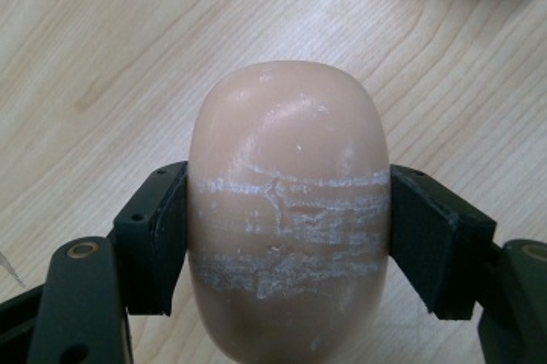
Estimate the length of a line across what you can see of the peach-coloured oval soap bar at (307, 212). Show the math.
Actual size: about 5.1 cm
Opposite edges: (189, 212), (389, 212)
Size in the image = 389 - 189 = 200 px
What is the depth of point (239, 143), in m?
0.07
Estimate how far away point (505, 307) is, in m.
0.06
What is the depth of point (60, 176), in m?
0.17
